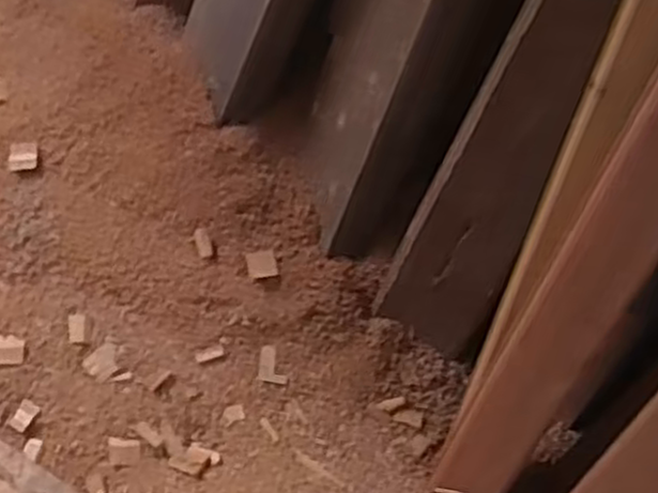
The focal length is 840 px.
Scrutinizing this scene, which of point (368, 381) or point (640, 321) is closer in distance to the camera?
point (640, 321)

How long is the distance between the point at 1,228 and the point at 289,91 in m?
0.41

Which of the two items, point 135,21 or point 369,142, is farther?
point 135,21

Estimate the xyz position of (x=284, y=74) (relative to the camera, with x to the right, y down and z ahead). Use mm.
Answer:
(-57, -203, 1056)

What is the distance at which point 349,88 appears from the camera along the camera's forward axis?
1.00m

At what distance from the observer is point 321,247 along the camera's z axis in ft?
3.57

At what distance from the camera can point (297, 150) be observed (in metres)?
1.09

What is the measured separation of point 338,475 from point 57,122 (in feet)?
1.94

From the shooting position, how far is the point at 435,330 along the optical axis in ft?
3.60

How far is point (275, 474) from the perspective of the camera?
0.99m

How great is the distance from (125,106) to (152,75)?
2.09 inches

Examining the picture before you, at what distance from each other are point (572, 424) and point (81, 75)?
0.78 metres

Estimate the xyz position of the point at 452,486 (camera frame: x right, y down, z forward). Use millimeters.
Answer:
(147, 288, 987)

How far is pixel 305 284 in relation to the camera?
42.76 inches

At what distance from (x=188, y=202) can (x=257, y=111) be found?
0.14 m

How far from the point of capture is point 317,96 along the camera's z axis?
41.35 inches

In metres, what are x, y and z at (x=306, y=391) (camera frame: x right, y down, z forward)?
(-0.029, 0.187, 1.062)

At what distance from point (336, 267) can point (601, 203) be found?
14.98 inches

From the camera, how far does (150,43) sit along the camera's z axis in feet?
3.69

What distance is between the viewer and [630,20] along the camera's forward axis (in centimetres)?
77.1

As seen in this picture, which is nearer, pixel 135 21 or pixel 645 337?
pixel 645 337
